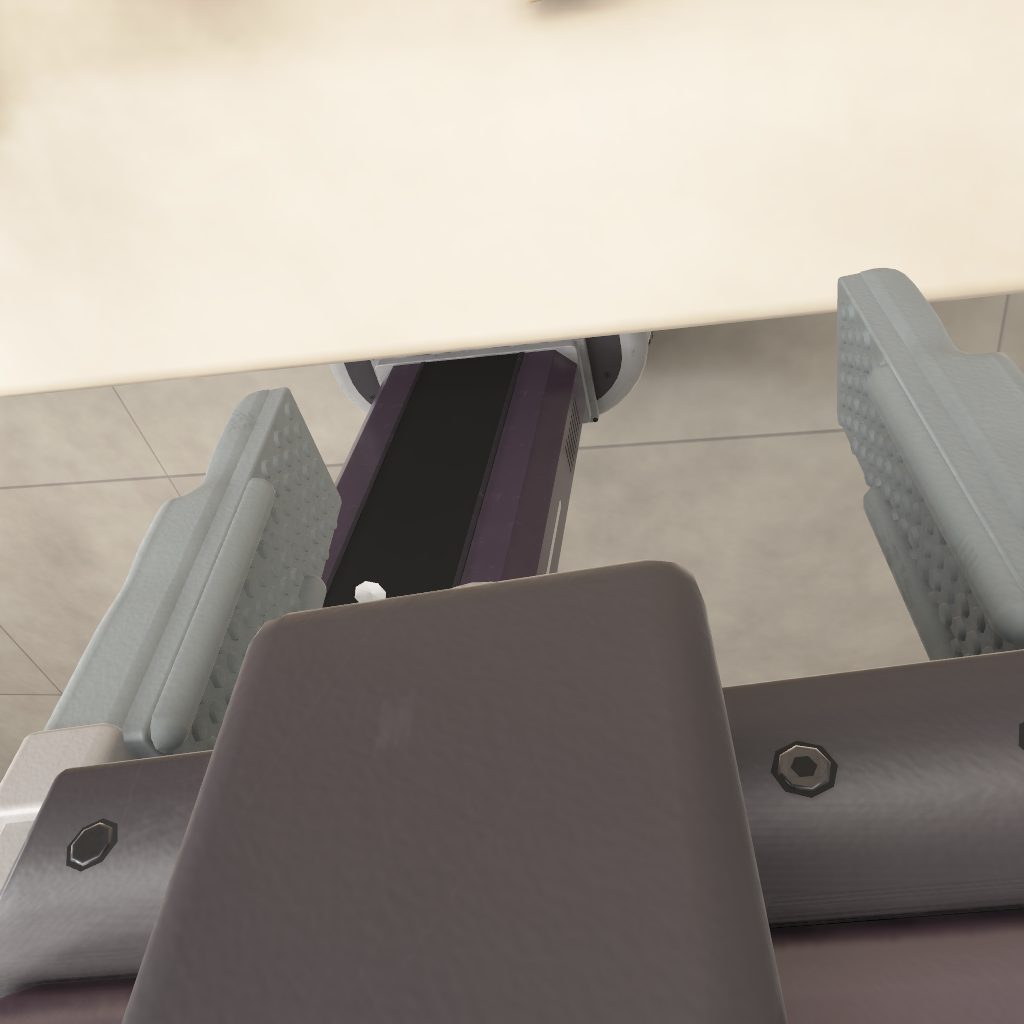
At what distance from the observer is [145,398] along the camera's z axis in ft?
4.963

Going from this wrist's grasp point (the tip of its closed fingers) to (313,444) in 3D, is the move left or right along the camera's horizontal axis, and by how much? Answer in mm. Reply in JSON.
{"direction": "left", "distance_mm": 47}

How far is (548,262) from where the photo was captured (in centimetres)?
38.8

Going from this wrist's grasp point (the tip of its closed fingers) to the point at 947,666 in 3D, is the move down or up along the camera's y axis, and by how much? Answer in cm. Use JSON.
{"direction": "down", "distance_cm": 3.3}

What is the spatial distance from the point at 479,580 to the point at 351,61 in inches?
18.30

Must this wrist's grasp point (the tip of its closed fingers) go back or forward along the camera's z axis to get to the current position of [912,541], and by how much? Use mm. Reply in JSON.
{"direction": "back", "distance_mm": 38}

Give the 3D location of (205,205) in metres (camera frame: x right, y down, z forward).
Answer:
(-0.140, -0.140, 0.396)

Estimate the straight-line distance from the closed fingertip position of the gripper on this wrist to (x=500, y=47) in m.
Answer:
0.235

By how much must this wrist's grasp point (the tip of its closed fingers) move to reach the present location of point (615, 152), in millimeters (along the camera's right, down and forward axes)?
(33, -125, 194)

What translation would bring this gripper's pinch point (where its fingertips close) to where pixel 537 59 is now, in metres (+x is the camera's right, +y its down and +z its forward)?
(0.000, -0.153, 0.175)

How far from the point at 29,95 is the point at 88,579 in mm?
1725

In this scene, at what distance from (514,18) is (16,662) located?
2.330m

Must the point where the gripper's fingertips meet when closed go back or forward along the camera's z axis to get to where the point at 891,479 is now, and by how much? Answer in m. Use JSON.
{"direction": "back", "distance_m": 0.030}

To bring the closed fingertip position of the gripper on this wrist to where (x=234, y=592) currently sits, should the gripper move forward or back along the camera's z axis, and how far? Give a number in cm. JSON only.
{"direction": "back", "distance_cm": 3.8}

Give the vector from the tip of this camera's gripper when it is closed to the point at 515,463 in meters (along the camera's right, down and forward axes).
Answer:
(-0.006, -0.027, 0.696)

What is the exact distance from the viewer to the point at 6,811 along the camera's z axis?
0.093m

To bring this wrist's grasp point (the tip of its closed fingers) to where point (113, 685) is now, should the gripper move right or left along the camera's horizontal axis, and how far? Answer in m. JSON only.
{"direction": "left", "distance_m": 0.058}

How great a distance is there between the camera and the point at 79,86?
36.8 cm

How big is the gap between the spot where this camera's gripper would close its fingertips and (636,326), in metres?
0.261

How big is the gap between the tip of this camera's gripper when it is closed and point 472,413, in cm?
78.4
